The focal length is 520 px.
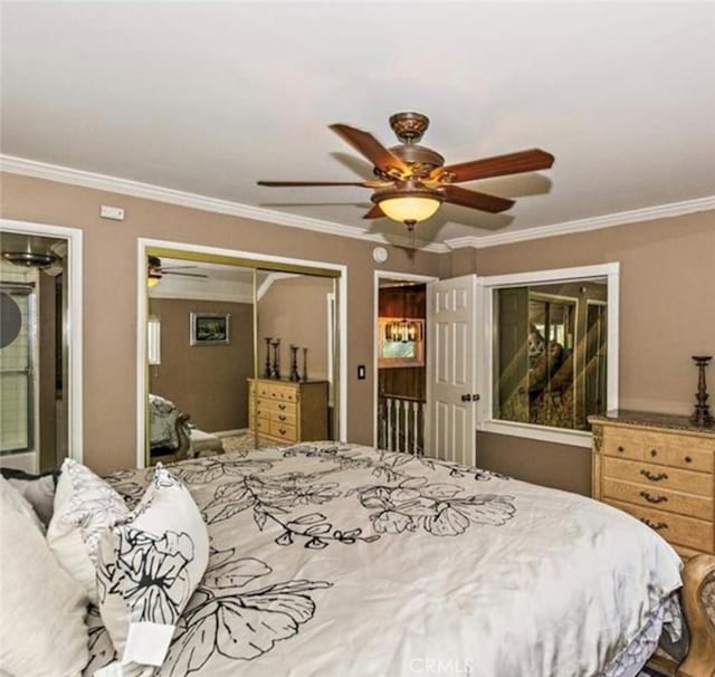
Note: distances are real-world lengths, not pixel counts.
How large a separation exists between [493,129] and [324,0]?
3.66 feet

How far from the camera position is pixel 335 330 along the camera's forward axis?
14.3 feet

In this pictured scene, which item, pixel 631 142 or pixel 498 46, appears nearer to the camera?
pixel 498 46

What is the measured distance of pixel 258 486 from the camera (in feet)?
7.32

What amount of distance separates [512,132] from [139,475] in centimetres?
233

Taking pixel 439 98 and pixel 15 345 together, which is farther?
pixel 15 345

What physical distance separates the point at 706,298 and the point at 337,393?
2.76 meters

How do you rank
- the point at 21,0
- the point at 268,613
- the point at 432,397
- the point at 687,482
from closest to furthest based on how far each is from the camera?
the point at 268,613 → the point at 21,0 → the point at 687,482 → the point at 432,397

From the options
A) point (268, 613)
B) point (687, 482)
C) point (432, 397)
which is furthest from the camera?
point (432, 397)

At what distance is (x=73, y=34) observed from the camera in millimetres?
1634

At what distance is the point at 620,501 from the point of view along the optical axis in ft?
11.3

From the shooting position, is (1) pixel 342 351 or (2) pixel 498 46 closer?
(2) pixel 498 46

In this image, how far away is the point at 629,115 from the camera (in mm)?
2178

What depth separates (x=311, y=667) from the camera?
1067 millimetres

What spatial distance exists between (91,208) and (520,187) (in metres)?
2.58

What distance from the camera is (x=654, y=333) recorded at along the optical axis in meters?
3.78

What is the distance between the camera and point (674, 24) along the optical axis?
156 centimetres

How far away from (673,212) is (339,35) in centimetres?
304

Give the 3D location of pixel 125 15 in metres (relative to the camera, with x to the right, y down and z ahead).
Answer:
(-0.68, -0.95, 1.53)

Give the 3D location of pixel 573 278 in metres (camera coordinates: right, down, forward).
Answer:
(1.77, -0.49, 4.26)

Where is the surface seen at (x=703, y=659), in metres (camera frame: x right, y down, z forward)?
(1.24, 1.15, 1.86)

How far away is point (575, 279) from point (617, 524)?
9.33 feet

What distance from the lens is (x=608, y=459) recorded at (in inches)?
138
